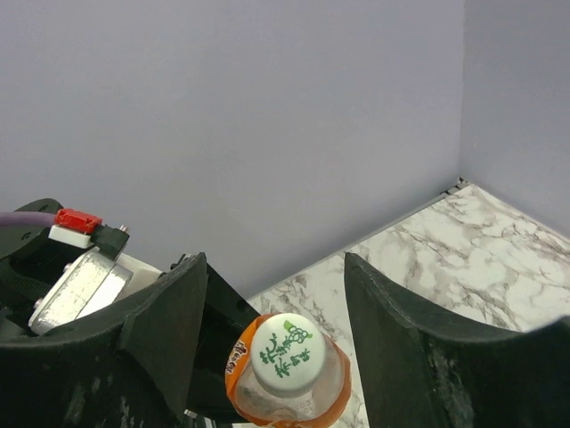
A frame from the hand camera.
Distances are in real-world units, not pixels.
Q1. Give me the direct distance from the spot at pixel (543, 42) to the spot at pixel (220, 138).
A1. 21.3in

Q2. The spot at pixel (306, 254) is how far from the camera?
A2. 32.1in

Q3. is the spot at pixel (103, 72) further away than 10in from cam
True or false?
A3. true

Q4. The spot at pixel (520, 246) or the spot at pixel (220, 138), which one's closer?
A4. the spot at pixel (220, 138)

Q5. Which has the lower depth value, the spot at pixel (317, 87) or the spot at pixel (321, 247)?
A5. the spot at pixel (317, 87)

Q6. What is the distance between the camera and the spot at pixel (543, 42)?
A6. 21.6in

